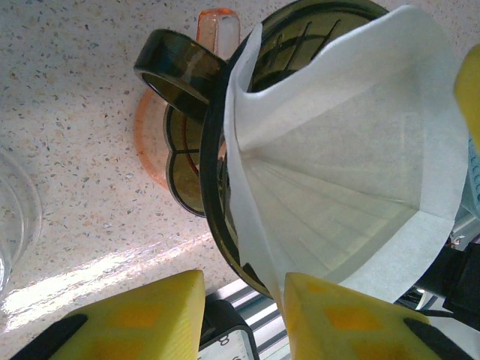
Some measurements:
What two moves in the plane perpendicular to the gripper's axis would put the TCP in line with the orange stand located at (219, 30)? left: 1.6 centimeters; up: 7.3 centimeters
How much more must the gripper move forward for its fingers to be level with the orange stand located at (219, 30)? ~12.5 centimeters
